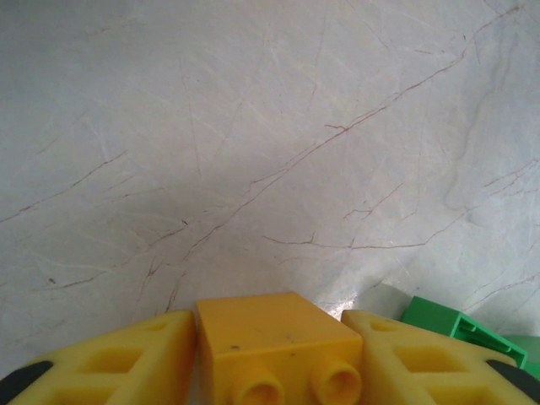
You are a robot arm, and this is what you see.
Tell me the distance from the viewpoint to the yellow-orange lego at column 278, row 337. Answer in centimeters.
7.0 cm

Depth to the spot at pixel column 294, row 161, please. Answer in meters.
0.106 m

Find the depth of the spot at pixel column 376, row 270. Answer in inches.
4.5 in

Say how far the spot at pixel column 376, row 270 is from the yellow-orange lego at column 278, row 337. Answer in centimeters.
5.7 cm

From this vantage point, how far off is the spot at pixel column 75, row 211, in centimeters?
8.8 cm

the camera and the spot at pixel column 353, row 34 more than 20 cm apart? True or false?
False

